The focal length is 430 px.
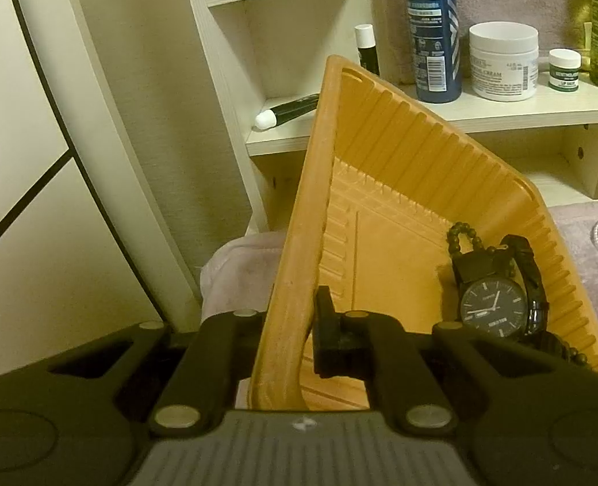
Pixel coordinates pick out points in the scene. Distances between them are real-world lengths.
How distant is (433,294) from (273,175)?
18.2 centimetres

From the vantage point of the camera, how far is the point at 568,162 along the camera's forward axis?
1.269 ft

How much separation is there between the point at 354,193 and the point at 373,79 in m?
0.082

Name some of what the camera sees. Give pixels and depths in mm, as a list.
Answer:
- blue spray bottle (433, 15): 283 mm
- white cream jar (505, 58): 289 mm
- small jar (563, 68): 299 mm
- orange tray (372, 182): 314 mm
- black watch (493, 306): 243 mm
- low white shelf (574, 107): 290 mm

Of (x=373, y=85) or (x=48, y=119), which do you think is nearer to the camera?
(x=373, y=85)

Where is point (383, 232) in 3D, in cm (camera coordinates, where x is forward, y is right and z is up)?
(28.2, 5.6, 0.7)

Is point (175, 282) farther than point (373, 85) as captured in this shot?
Yes

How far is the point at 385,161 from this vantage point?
31.1cm

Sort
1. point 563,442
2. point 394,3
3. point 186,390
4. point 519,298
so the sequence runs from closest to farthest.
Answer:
1. point 563,442
2. point 186,390
3. point 519,298
4. point 394,3

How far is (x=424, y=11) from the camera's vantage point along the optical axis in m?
0.284

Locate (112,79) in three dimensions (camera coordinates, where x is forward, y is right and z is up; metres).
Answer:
(0.410, -0.206, 0.173)

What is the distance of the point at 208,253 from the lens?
0.577m

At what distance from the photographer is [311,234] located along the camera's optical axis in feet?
0.468

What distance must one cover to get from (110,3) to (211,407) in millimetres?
431

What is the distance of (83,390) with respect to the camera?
0.211 feet

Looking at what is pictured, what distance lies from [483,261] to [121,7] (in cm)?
40.5

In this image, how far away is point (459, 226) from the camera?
0.332 metres

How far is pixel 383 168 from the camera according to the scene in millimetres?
314
